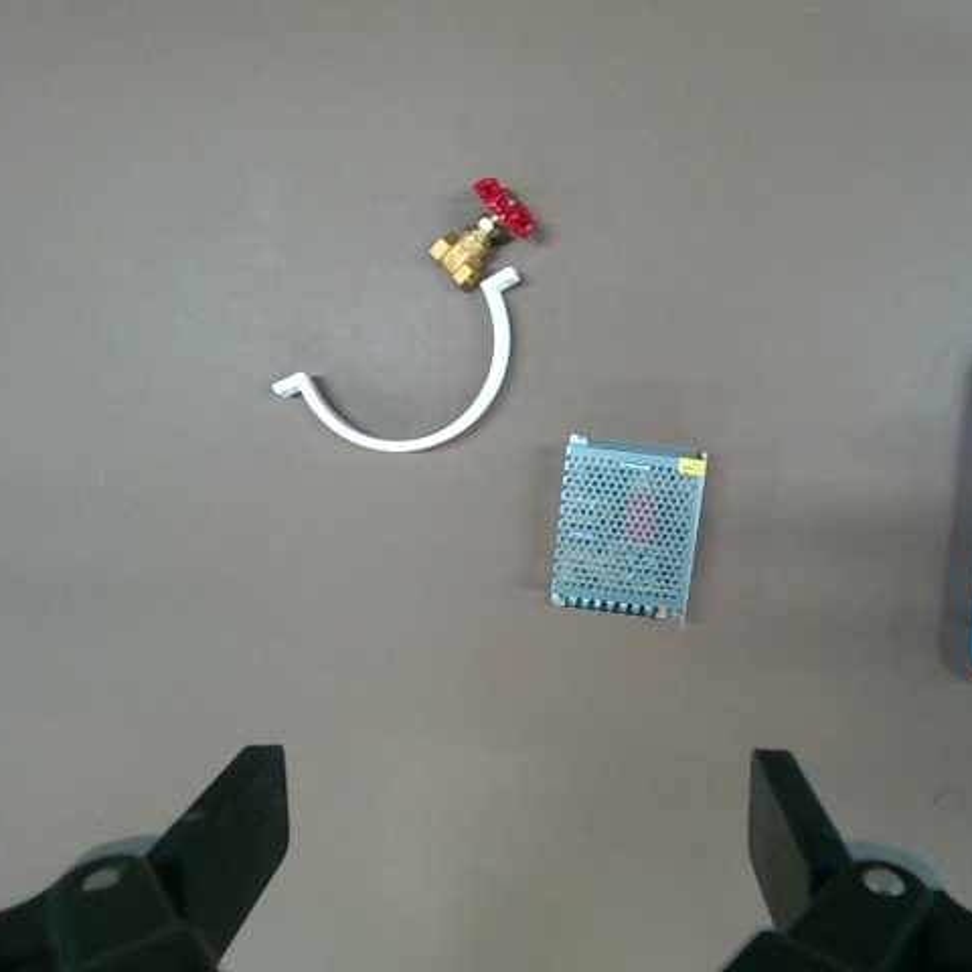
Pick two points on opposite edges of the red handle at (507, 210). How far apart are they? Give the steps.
Actual span ≈ 5.1 cm
Edge pixels: (478, 181), (531, 234)
Apparent span = √((531 − 478)² + (234 − 181)²) = 75 px
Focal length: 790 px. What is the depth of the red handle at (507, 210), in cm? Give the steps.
Distance = focal length × actual span / apparent span = 790 × 5.1 / 75 = 53.7 cm
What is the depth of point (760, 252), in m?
0.573
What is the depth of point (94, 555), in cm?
62.1
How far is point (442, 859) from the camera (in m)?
0.637
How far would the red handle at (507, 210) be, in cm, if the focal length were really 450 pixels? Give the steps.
Distance = focal length × actual span / apparent span = 450 × 5.1 / 75 = 30.6 cm
